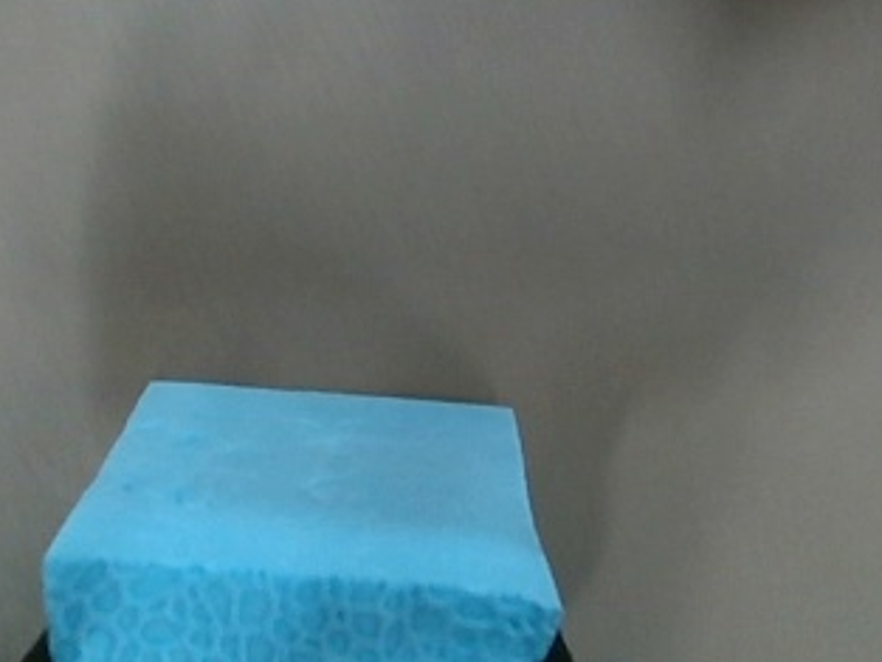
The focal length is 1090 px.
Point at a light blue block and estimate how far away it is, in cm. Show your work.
Pixel: (302, 592)
Endpoints: (52, 632), (553, 632)
Size in the image = 553 - 52 = 501 px
Physical size ≈ 5.5 cm
Depth = focal length * physical size / size in the image = 1090 * 5.5 / 501 = 12.0 cm
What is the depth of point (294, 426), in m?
0.159
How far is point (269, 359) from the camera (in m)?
0.177
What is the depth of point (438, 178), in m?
0.173
